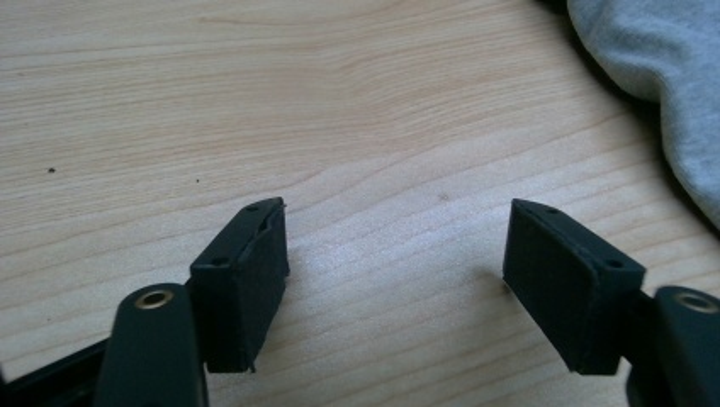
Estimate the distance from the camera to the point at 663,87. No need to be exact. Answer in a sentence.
Relative to the camera, the point at 663,87 sits at a depth of 126 millimetres.

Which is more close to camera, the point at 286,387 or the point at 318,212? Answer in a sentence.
Between the point at 286,387 and the point at 318,212, the lens is nearest to the point at 286,387.

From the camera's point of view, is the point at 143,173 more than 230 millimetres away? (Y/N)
N

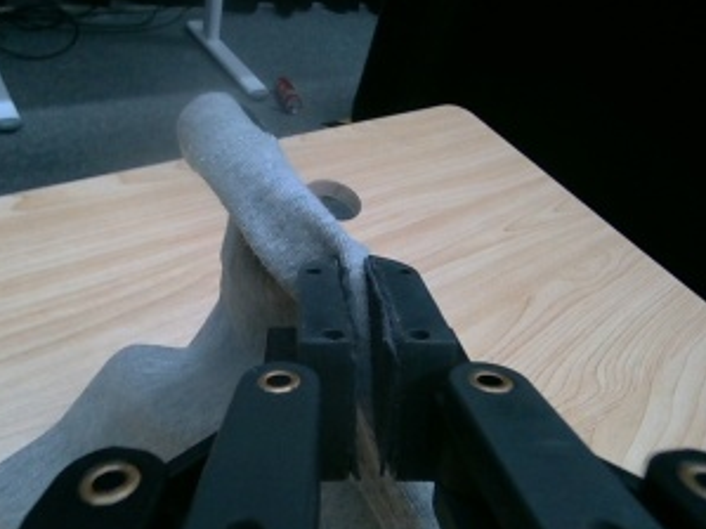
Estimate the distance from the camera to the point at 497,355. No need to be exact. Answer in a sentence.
Relative to the camera, the point at 497,355 sits at a depth of 363 millimetres.

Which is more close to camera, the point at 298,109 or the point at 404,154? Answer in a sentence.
Between the point at 298,109 and the point at 404,154, the lens is nearest to the point at 404,154.

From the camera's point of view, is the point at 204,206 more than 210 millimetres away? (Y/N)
Y

